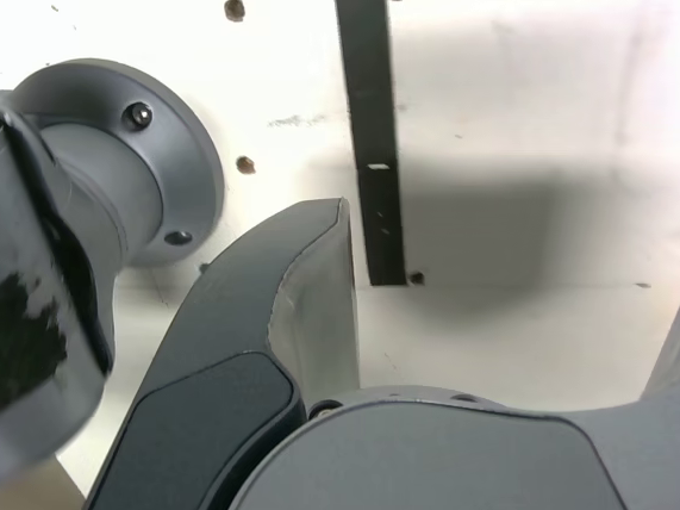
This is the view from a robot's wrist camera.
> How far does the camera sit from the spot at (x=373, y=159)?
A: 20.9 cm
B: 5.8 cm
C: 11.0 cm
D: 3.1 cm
A
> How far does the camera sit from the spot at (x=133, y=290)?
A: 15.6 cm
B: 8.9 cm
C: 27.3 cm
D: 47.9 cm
C
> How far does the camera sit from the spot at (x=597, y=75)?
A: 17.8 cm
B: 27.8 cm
A
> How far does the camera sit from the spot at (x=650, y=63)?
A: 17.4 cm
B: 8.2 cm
A
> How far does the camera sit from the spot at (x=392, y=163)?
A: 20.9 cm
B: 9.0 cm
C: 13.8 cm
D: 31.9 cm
A
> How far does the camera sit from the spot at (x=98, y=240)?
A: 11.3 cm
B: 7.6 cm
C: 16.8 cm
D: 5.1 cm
C
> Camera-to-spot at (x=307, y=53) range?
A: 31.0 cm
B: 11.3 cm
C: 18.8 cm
C
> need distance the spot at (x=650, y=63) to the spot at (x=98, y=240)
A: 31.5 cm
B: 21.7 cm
B
